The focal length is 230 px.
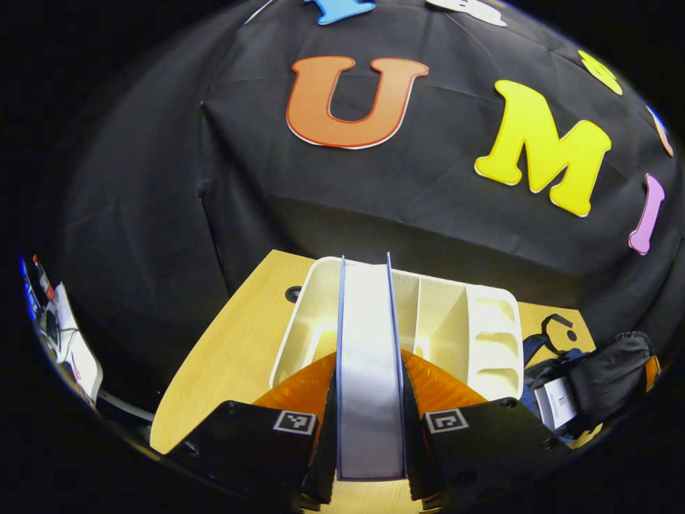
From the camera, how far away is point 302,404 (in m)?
0.074

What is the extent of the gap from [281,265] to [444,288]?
386 millimetres

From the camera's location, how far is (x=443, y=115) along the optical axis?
0.350m

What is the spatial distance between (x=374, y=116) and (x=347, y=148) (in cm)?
10.4

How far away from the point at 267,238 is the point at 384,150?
0.429m

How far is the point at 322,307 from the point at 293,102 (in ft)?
1.668

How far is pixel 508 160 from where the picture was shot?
355 millimetres

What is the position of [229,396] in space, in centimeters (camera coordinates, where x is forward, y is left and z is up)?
(26.2, 19.2, -24.8)

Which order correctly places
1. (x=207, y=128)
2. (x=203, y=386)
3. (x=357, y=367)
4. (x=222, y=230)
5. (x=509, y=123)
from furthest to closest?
1. (x=222, y=230)
2. (x=207, y=128)
3. (x=509, y=123)
4. (x=203, y=386)
5. (x=357, y=367)

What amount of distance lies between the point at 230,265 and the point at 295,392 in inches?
30.44

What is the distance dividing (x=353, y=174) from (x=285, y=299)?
33.8cm

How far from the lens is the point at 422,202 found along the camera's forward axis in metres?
0.470

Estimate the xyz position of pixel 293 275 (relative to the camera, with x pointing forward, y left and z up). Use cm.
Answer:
(52.5, 11.6, -4.8)

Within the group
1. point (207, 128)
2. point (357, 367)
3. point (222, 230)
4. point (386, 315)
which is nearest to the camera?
point (357, 367)

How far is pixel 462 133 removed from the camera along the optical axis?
1.184ft

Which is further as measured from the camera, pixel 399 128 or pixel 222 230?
pixel 222 230

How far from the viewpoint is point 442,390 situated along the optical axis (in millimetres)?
77

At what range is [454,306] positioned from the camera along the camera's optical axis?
1.152 feet

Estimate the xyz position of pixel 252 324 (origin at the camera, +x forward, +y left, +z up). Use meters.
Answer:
(0.390, 0.175, -0.143)

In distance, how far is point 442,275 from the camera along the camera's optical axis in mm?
571

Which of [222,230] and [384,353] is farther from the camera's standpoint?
[222,230]

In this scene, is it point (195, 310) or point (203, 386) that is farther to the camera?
point (195, 310)

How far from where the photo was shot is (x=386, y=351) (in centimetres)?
11.6
